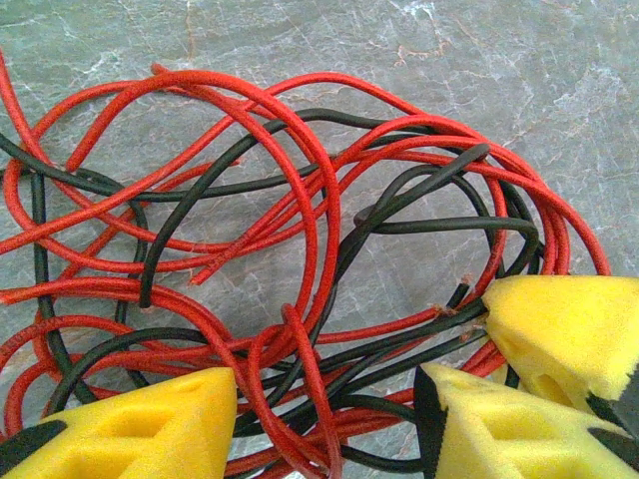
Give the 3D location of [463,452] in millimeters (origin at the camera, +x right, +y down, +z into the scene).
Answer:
(24, 34, 62)

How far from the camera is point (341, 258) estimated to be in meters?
0.114

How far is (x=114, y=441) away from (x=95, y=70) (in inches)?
5.10

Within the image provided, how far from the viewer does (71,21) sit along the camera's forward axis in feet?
0.451

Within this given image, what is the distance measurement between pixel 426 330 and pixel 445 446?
46mm

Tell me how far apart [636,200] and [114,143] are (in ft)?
1.132

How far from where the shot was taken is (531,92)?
25.1 cm

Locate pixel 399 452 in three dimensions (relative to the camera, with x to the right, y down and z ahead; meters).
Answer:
(0.037, 0.093, 0.171)

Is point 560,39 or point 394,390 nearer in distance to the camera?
point 394,390

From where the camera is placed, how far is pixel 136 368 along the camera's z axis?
124mm

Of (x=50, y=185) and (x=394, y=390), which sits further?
(x=394, y=390)

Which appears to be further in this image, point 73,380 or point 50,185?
point 50,185

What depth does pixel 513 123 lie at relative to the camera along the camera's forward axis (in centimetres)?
23.8

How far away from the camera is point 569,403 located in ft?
0.296

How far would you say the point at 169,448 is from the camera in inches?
2.41

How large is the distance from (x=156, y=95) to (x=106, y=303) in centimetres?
7.8

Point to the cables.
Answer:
[300, 230]

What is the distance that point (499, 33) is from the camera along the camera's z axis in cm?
24.5
